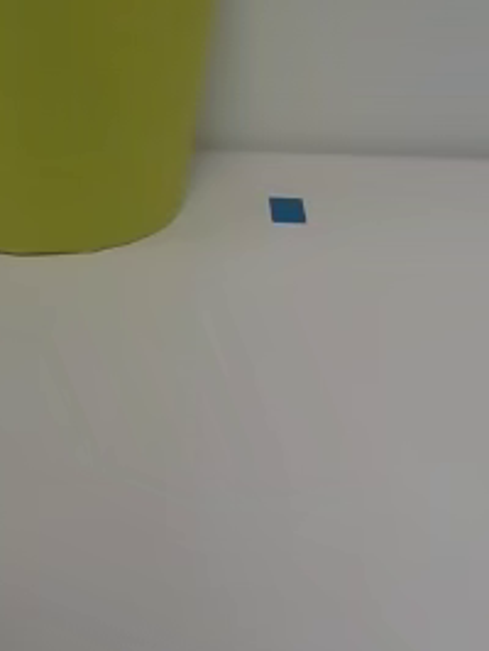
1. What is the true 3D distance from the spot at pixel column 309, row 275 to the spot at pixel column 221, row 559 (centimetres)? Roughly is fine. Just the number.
21
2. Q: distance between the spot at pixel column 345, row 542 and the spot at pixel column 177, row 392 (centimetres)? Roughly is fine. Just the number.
10
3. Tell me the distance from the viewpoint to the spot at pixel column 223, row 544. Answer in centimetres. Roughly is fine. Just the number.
29
